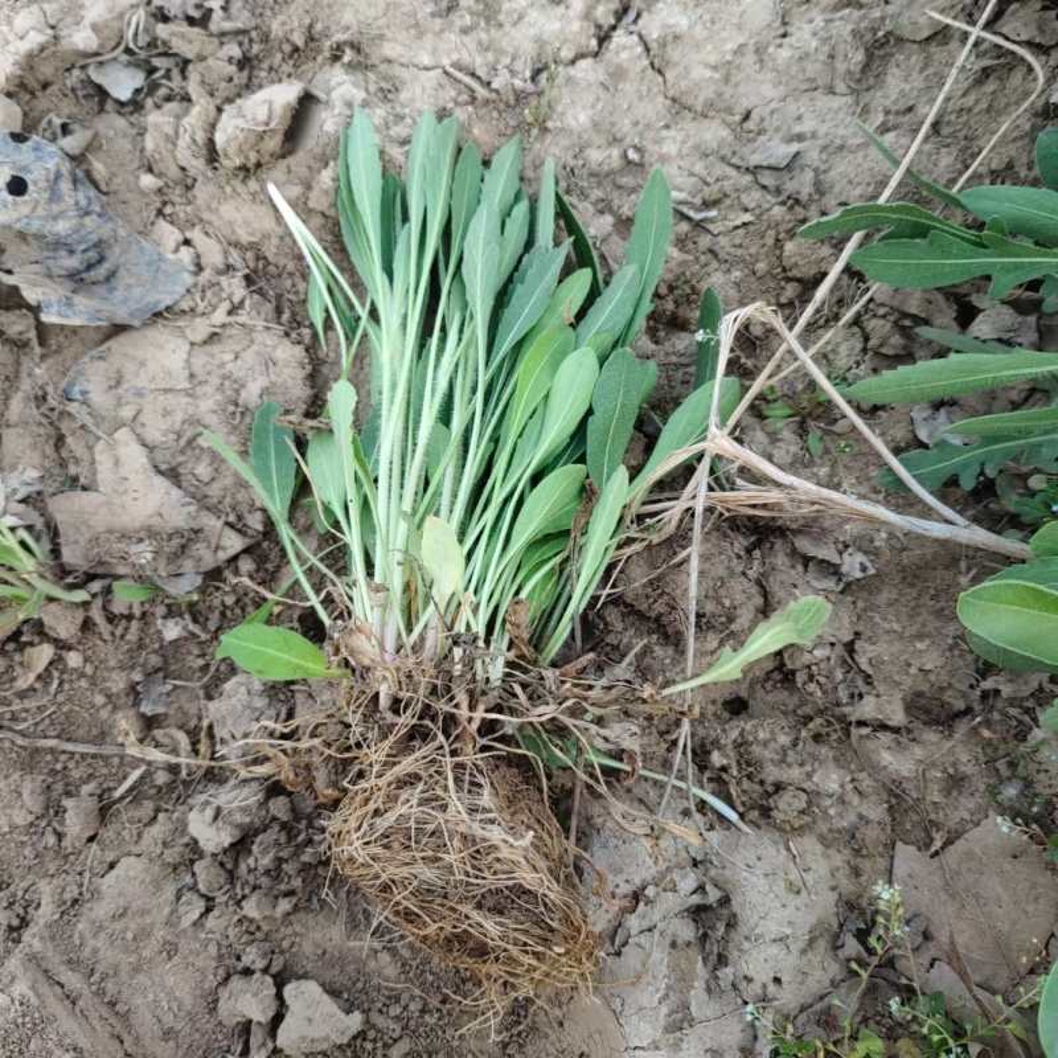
Prompt: Need depth of the tangled root near (450, 837) from the camera.
Response: About 31 cm.

Prompt: Need depth of the small stone near (257, 126) from the camera.
Response: About 35 cm.

Prompt: Need depth of the uprooted plant from the camera.
Response: About 33 cm.

